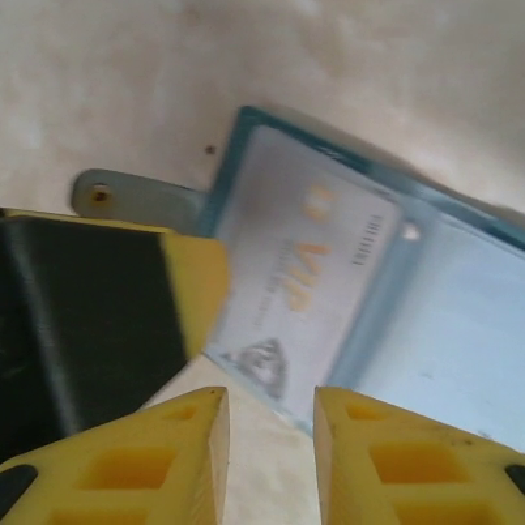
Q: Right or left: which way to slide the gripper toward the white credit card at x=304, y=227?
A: right
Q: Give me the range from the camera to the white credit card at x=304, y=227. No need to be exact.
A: About 185 millimetres from the camera.
